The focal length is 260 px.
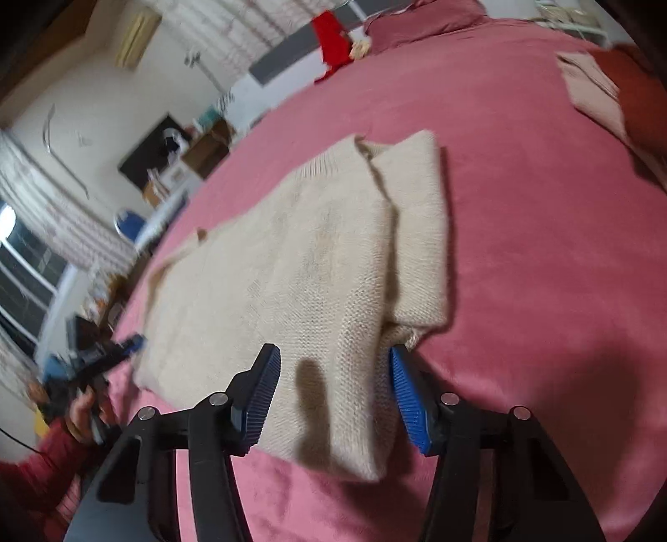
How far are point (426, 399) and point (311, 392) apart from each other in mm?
56

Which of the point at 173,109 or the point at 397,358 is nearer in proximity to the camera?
the point at 397,358

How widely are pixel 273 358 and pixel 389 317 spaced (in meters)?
0.055

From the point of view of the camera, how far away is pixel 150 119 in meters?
1.494

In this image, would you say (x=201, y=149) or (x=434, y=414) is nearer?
(x=434, y=414)

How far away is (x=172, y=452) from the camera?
5.9cm

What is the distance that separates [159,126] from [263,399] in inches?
101.05

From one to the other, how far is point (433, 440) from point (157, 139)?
8.468ft

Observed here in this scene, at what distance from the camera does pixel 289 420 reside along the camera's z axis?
11.1cm

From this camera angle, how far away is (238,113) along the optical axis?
1.668 metres

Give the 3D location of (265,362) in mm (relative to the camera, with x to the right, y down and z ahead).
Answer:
(-29, 32, 100)

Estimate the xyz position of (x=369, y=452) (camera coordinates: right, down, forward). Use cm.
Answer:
(1.2, 6.5, 8.5)

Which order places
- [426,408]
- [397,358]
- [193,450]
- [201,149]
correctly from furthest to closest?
[201,149], [397,358], [426,408], [193,450]

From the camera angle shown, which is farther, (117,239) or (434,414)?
(117,239)

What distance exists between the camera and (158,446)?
0.053 metres

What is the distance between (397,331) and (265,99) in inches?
81.58

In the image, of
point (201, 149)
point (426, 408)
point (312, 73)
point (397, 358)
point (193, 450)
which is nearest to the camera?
point (193, 450)

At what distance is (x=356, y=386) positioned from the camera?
9.8cm

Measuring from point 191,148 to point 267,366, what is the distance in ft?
7.959

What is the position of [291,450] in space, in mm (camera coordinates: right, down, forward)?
(-22, 80, 104)

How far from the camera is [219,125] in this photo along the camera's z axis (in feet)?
5.927

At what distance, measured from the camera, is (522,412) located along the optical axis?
61 mm

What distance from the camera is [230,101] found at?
5.187ft
